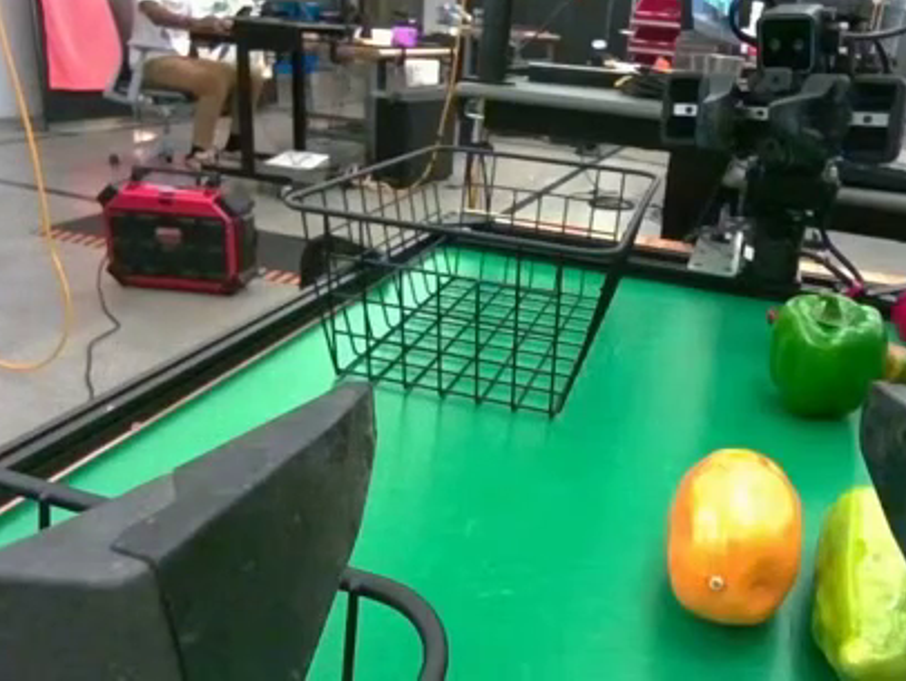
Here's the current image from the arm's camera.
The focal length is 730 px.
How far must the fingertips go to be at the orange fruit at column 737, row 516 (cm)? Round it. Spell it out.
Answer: twenty-one centimetres
